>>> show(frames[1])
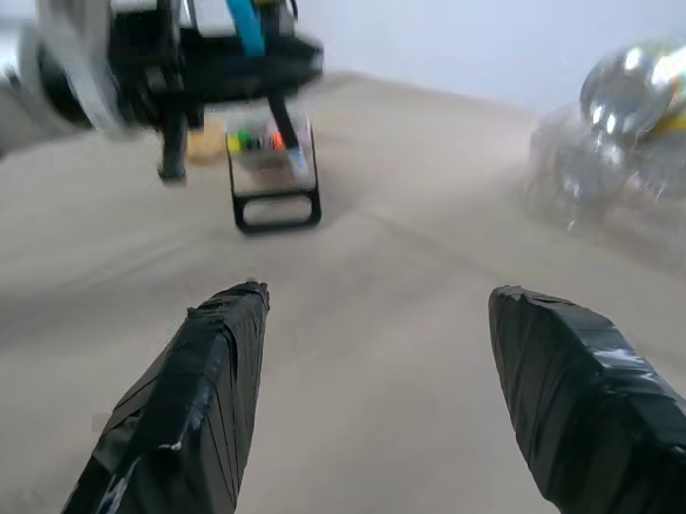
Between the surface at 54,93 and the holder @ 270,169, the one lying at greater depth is the holder @ 270,169.
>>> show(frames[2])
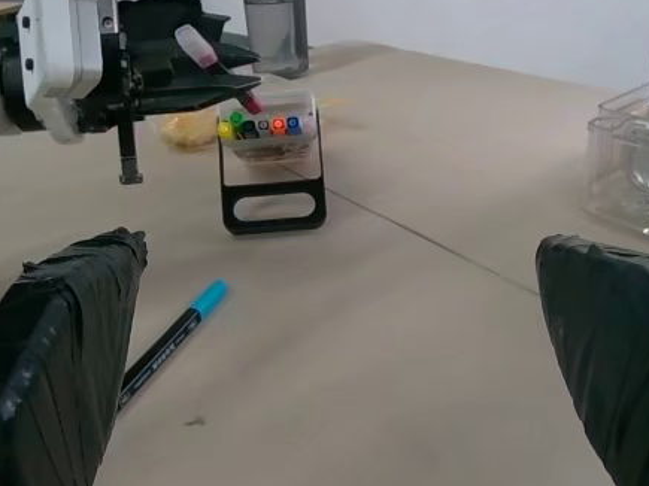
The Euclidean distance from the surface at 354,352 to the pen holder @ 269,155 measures 0.17 m.
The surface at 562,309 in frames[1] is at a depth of 0.08 m.
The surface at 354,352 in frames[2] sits 0.31 m from the camera.
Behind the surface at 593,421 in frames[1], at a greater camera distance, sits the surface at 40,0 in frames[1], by 0.14 m.
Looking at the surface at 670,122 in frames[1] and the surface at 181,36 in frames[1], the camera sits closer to the surface at 181,36 in frames[1].
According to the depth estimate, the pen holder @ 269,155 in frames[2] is 0.42 m from the camera.
